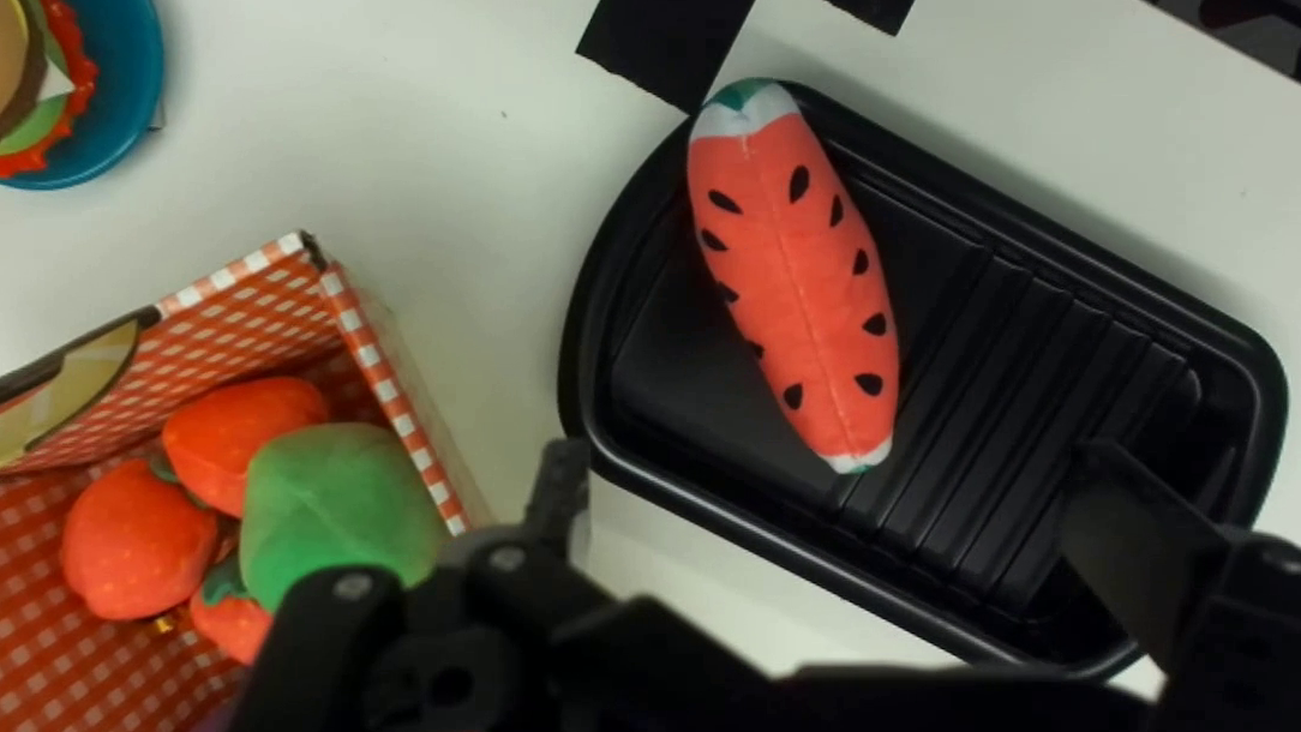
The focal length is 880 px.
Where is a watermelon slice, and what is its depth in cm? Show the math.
Location: (798, 283)
Edges: (729, 311), (873, 239)
Span in pixels = √((873 - 729)² + (311 - 239)²) = 161 px
Real span ≈ 5.3 cm
Distance from the camera = focal length · real span / span in pixels = 880 · 5.3 / 161 = 29.0 cm
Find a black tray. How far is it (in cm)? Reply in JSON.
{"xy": [997, 369], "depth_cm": 33.2}
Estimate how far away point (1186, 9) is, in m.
0.346
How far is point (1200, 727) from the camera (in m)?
0.078
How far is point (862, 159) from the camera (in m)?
0.296
